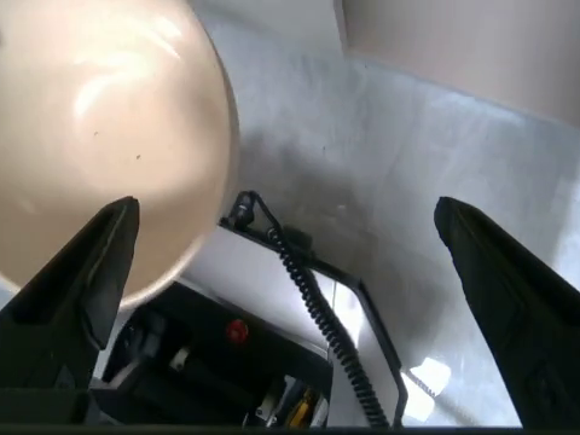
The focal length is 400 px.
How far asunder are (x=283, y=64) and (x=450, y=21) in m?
0.289

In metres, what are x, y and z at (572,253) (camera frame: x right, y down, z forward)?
(0.430, 0.055, 0.639)

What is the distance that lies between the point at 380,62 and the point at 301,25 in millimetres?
124

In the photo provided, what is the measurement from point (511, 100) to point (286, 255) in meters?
0.349

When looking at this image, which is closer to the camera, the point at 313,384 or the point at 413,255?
the point at 313,384

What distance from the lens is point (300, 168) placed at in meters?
0.717

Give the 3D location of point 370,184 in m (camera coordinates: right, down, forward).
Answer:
(0.136, -0.057, 0.695)

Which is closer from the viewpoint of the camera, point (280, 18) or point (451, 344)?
point (280, 18)

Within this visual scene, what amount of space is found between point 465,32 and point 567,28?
0.354ft

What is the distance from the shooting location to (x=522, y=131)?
0.639 meters

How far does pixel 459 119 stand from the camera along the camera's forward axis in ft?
2.154

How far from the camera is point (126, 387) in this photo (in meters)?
0.427

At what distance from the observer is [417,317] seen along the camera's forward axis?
694 millimetres

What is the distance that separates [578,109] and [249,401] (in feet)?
1.811

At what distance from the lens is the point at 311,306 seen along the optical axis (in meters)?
0.469

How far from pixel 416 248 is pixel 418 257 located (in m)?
0.017

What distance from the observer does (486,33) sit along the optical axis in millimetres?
511

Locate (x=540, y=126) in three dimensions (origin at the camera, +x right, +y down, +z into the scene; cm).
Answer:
(38.1, -13.9, 63.3)

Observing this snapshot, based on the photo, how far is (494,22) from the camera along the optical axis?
50.6 cm

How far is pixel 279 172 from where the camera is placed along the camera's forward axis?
2.381 feet
